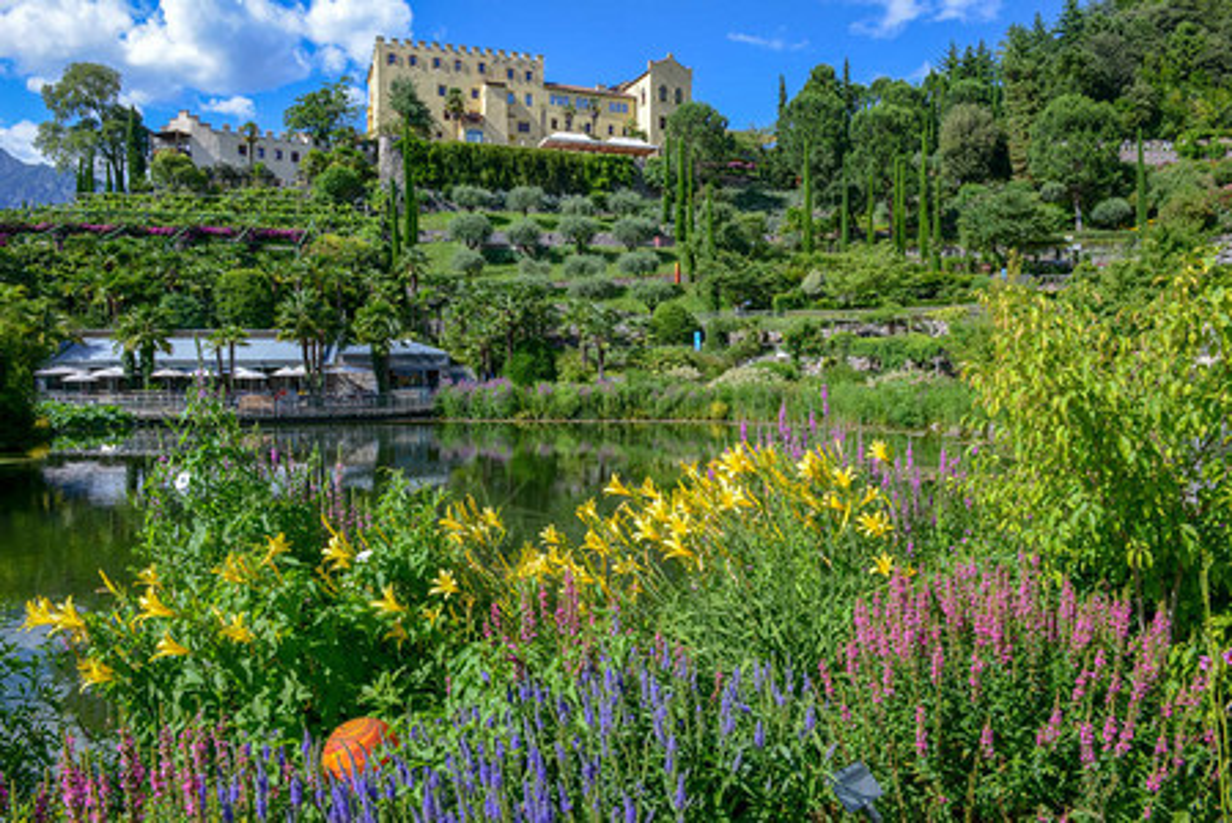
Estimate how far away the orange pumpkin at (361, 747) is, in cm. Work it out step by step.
Endpoints: (324, 773), (384, 721)
Actual span ≈ 29.4 cm
Span in the image = sqrt((384 - 324)^2 + (773 - 721)^2) = 79 px
Focal length ≈ 810 px
Distance from the camera = focal length * actual span / span in the image = 810 * 29.4 / 79 = 301.4 cm
